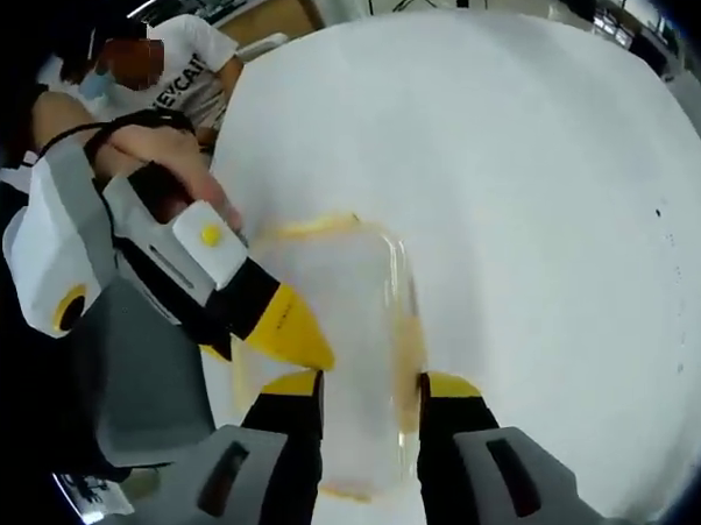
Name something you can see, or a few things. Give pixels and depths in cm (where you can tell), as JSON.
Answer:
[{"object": "container", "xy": [365, 355], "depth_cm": 19.4}, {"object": "white shirt", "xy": [175, 70]}, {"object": "yellow latch", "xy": [314, 227], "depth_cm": 23.2}]

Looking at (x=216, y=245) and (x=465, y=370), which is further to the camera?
(x=465, y=370)

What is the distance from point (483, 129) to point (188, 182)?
0.837ft

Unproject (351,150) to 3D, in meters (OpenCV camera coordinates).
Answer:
(0.000, -0.116, 0.238)

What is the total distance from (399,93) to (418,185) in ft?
0.438

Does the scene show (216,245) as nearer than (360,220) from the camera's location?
Yes

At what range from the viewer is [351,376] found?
0.194 m

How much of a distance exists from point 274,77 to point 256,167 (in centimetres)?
21.0

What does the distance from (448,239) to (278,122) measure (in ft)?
0.864

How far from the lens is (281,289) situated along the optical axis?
0.102 metres

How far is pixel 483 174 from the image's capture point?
0.191 metres

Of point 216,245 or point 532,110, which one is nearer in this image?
point 216,245

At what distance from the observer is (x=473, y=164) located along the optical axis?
19.6 centimetres

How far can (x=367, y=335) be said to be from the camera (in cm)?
19.7

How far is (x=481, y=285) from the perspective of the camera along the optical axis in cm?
17.6

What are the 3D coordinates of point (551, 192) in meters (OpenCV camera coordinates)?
(0.186, -0.067, 0.167)

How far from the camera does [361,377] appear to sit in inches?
7.53

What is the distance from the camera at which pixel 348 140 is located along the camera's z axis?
0.793 ft
